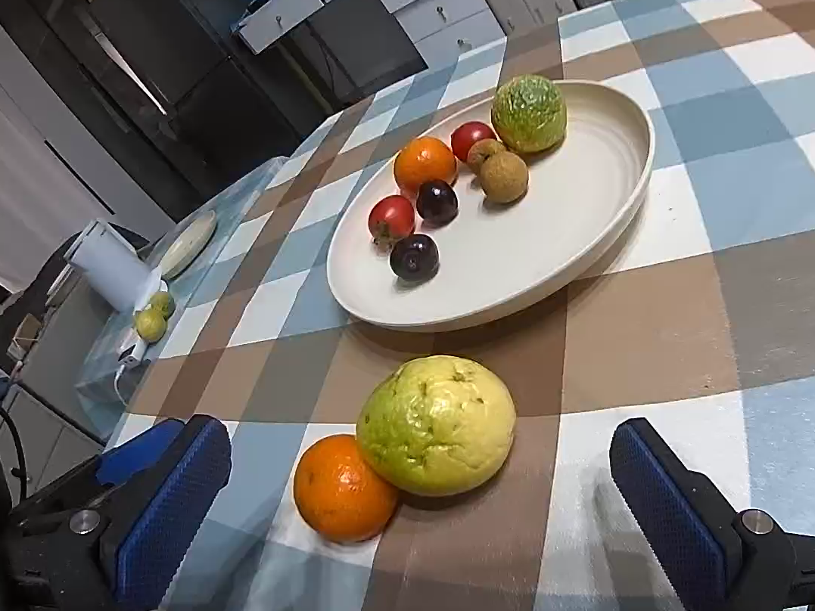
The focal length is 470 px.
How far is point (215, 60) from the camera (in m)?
1.770
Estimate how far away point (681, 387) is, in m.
0.138
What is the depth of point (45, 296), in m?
1.220
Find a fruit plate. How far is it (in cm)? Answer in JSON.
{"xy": [505, 258], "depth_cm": 22.8}
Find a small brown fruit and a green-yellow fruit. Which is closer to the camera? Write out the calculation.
Small brown fruit: at (505, 172), depth ≈ 23.9 cm
Green-yellow fruit: at (437, 425), depth ≈ 13.5 cm
Depths: 13.5 < 23.9
Closer: green-yellow fruit
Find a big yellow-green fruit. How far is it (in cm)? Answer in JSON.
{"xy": [147, 322], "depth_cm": 68.9}
